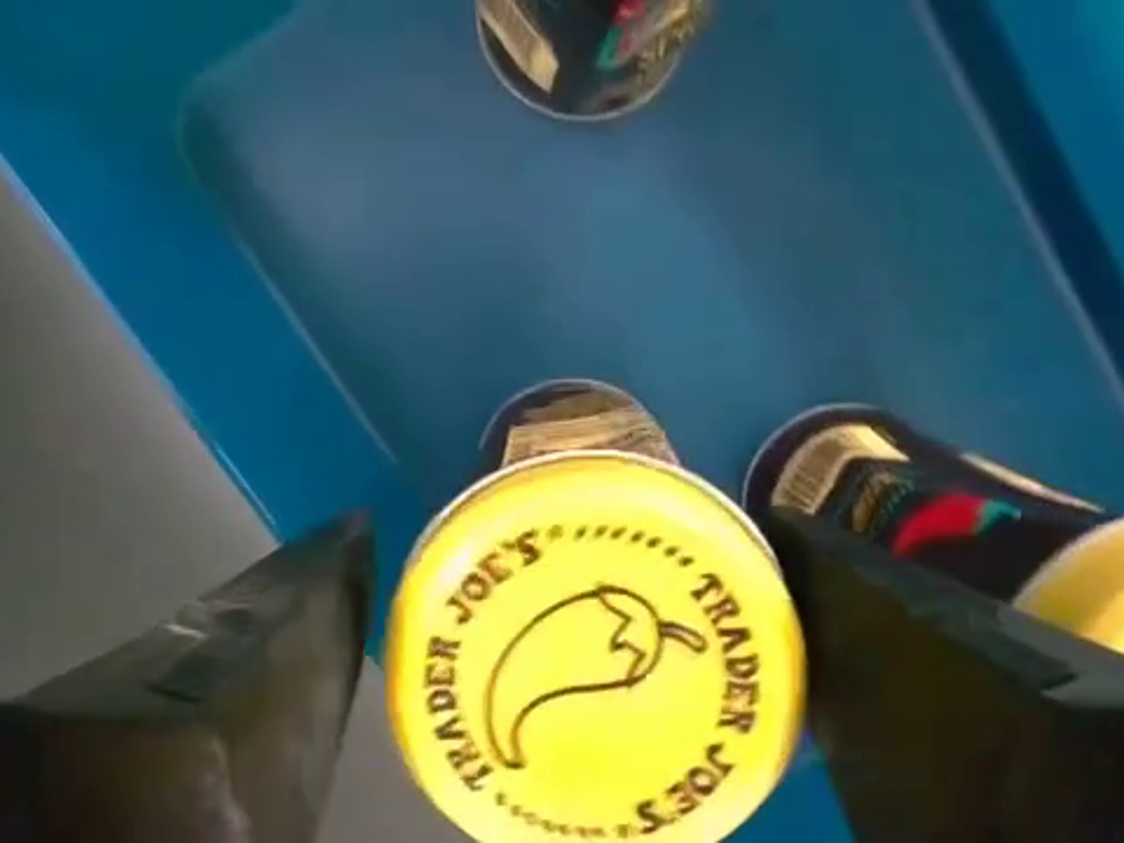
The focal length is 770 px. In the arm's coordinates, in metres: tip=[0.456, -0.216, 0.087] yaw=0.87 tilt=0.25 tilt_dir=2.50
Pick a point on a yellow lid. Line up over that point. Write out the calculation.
Yellow lid: pixel (595, 659)
Where the gripper would land: (586, 549)
Error right in the image ≈ -0.001 m
Error up in the image ≈ -0.005 m
Image right, in the arm's axes = (cos(yaw), sin(yaw)) = (cos(0.87), sin(0.87)) = (0.645, 0.764)
Image up, in the arm's axes = (-sin(yaw), cos(yaw)) = (-0.764, 0.645)
Move = error right × image right + error up × image up = -0.001 × (0.645, 0.764) + (-0.005) × (-0.764, 0.645) = (0.003, -0.004) m
Target = tip + move = (0.456, -0.216) + (0.003, -0.004) = (0.459, -0.220) m
Length of the move = √(0.003² + (-0.004)²) = 0.005 m
Lined up to begin with (within 0.02 m)? 0.005 < 0.02, so yes
